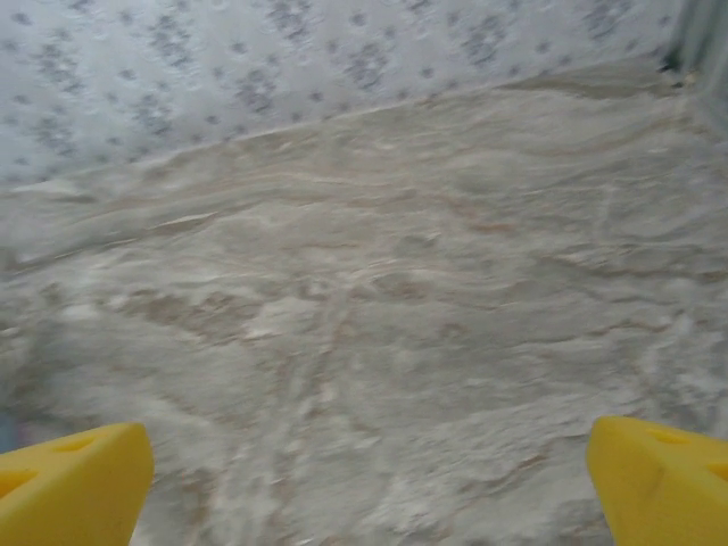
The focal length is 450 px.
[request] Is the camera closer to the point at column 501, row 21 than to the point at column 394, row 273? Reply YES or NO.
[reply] NO.
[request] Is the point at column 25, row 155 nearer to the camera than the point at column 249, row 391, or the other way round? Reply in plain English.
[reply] I'd say the point at column 249, row 391.
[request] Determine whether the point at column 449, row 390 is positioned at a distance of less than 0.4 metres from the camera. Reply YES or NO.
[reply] YES.
